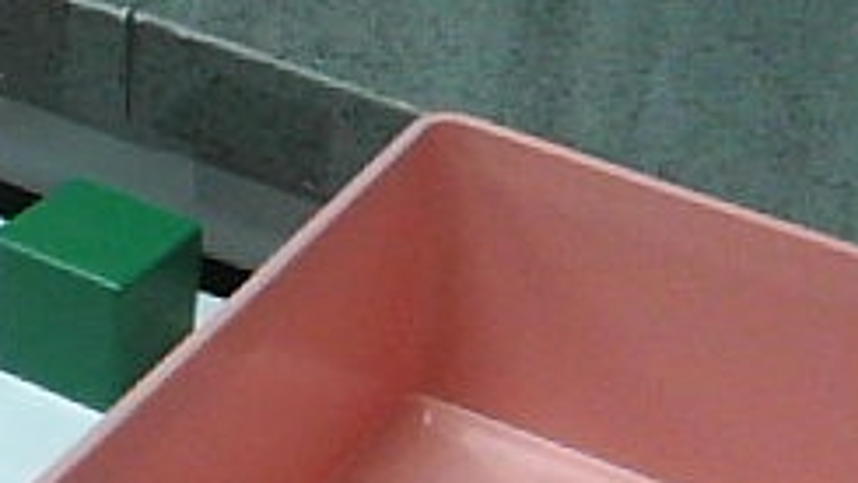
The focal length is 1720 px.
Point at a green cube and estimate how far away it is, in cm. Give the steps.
Location: (96, 274)
Opposite edges: (49, 387), (124, 194)
Apparent span = √((124 − 49)² + (387 − 194)²) = 207 px
Real span ≈ 6.7 cm
Depth = focal length × real span / apparent span = 1720 × 6.7 / 207 = 55.7 cm
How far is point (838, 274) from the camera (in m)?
0.502
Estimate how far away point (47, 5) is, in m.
0.571
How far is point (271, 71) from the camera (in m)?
0.554
